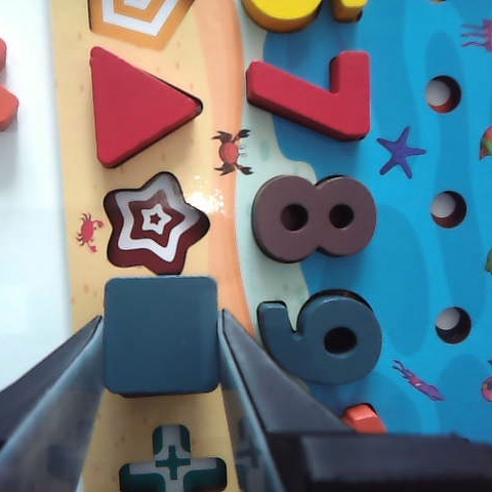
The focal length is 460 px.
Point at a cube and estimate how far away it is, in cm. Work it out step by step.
Pixel: (162, 334)
Edge pixels: (158, 277), (162, 395)
Size in pixels = sqrt((162 - 158)**2 + (395 - 277)**2) = 118 px
True size ~ 2.8 cm
Distance = focal length * true size / size in pixels = 460 * 2.8 / 118 = 10.9 cm
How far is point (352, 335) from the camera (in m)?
0.150
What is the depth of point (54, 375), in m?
0.084
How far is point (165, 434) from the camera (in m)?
0.154
